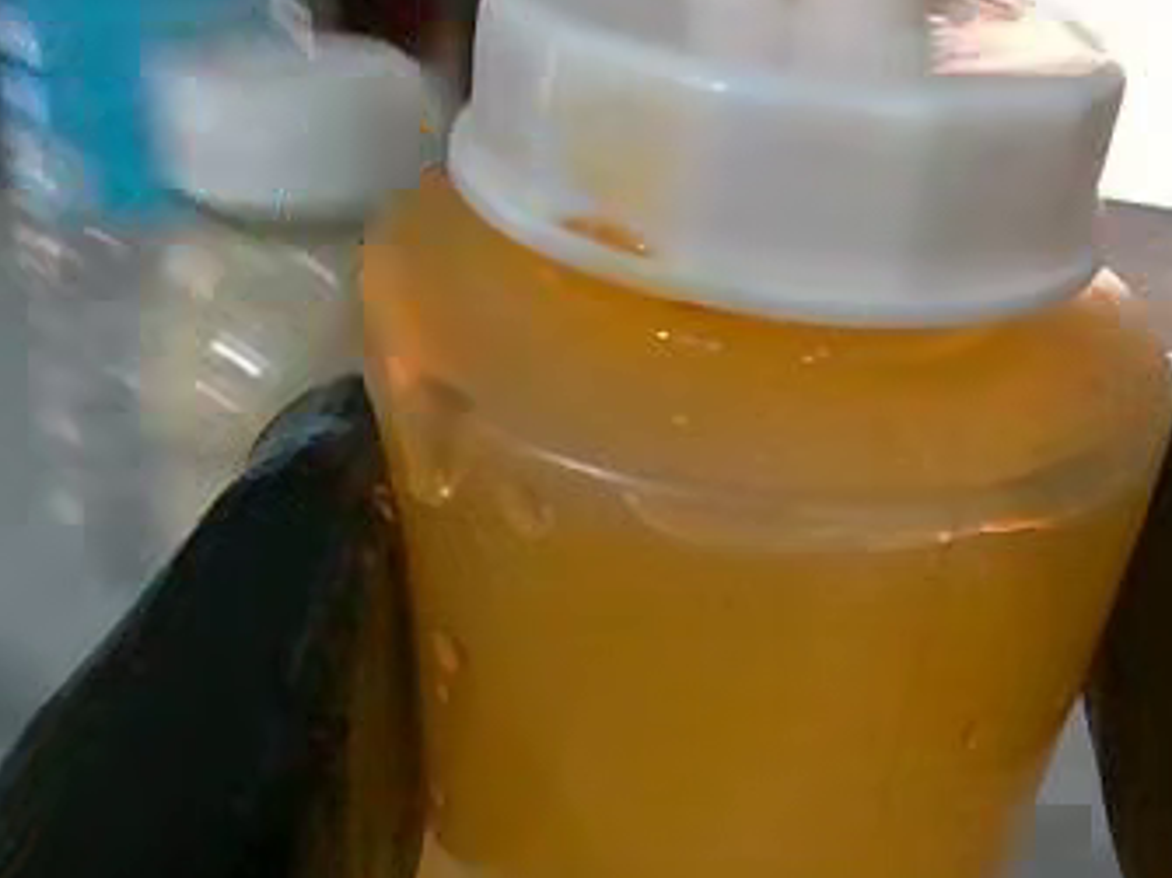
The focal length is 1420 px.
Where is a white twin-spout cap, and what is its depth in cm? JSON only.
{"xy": [764, 113], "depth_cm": 6.3}
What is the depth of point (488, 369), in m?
0.07
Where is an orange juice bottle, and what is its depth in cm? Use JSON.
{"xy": [771, 400], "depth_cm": 6.8}
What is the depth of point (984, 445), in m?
0.07
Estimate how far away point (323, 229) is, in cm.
21.1
